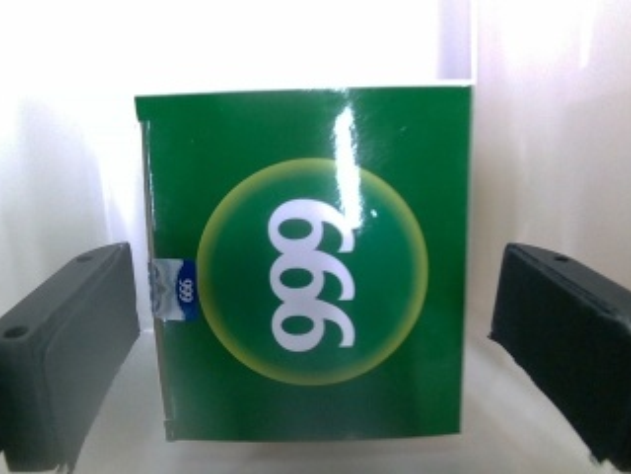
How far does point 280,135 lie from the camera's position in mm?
97

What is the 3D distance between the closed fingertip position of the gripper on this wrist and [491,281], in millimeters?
116

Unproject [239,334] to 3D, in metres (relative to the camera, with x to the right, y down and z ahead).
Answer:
(-0.019, 0.024, 0.103)

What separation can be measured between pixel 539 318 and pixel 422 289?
0.93 inches

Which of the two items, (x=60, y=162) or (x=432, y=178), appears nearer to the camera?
(x=432, y=178)

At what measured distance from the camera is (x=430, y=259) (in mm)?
100

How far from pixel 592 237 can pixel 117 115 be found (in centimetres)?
21.2

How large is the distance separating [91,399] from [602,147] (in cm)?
20.9

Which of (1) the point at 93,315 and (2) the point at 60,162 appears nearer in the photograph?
(1) the point at 93,315

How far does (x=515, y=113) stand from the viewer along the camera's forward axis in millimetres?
188

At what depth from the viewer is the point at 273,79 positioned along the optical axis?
181 millimetres

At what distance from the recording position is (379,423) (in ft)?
0.296

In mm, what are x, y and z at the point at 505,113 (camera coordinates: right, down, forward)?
(80, -52, 188)

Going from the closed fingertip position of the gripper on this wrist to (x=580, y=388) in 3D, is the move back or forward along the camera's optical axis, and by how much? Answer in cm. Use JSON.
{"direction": "back", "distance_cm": 3.6}

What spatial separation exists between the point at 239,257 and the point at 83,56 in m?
0.137

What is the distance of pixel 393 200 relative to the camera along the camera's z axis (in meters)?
0.101

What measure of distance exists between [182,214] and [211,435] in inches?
2.03

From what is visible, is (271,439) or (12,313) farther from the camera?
(271,439)

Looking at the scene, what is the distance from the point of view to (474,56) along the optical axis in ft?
0.603

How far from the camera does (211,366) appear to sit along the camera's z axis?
10.4 cm

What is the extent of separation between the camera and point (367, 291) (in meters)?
0.103

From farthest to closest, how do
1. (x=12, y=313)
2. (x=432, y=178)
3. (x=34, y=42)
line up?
(x=34, y=42), (x=432, y=178), (x=12, y=313)

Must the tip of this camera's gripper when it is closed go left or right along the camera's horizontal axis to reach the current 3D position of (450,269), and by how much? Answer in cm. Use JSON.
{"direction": "right", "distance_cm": 3.0}

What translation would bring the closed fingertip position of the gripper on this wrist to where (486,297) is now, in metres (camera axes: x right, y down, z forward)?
(0.076, 0.020, 0.084)

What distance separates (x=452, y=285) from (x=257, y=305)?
4.4 cm

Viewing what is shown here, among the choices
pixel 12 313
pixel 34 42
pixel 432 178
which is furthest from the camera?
pixel 34 42

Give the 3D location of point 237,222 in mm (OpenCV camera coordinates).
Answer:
(-18, -3, 99)
